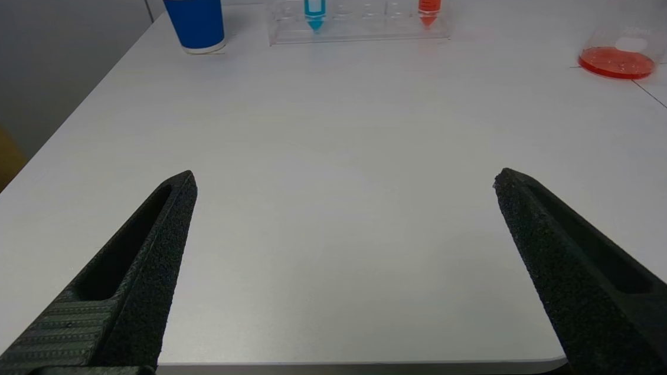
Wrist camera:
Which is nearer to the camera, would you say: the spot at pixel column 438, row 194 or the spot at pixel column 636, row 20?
spot at pixel column 438, row 194
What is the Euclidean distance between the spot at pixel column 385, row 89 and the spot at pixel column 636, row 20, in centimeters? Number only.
25.8
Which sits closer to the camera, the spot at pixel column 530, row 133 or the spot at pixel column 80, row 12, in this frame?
spot at pixel column 530, row 133
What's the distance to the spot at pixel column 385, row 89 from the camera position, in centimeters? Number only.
41.4
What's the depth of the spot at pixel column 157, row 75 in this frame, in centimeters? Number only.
45.4
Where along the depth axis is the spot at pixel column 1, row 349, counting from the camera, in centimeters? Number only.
21.7
